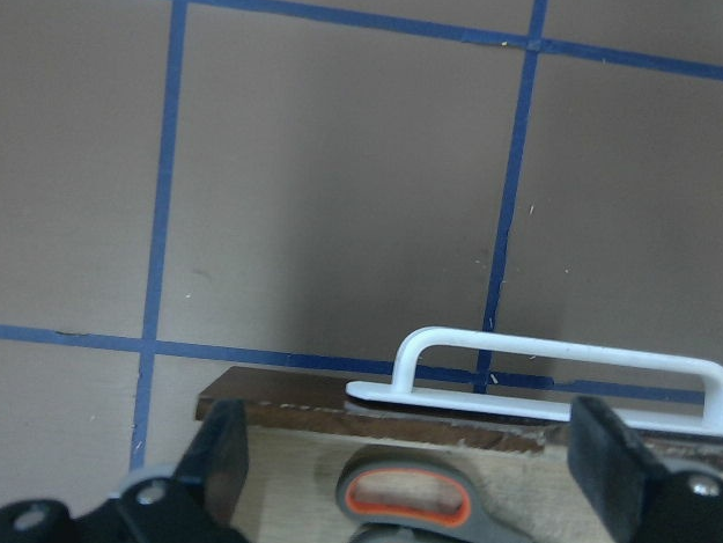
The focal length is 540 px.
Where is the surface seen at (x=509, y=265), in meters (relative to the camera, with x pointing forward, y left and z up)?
(0.390, -0.107, 0.004)

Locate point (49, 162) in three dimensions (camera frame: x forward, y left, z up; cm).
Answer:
(36.7, 21.1, 7.3)

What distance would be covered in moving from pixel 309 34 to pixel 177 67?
0.09 m

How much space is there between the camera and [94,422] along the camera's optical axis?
38.4 centimetres

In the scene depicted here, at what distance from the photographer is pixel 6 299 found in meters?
0.37

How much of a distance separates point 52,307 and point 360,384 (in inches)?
9.88

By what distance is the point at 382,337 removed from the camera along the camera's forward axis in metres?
0.39

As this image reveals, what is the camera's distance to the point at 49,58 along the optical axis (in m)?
0.36

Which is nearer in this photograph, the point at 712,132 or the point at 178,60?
the point at 178,60

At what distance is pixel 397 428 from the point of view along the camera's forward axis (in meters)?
0.21

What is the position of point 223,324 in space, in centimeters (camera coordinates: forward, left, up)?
(38.3, 9.7, -3.8)

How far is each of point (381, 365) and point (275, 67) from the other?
220 millimetres

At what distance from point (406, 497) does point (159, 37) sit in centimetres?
32.7

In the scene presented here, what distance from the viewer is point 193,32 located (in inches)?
14.33

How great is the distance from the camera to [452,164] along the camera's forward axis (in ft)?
1.25

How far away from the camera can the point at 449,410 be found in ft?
0.75

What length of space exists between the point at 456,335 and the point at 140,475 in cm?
27.5

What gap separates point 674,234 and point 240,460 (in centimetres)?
37.4

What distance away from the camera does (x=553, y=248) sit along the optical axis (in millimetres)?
390
